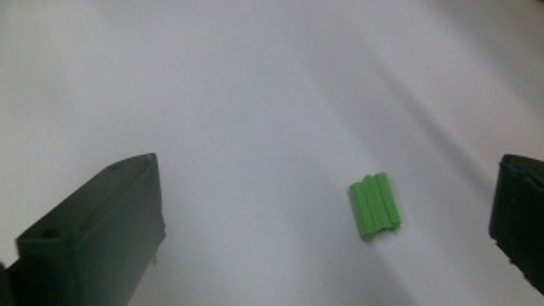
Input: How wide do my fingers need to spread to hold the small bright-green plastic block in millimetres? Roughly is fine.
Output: 18 millimeters
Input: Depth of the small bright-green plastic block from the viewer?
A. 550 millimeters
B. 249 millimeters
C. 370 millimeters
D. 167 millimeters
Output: D.
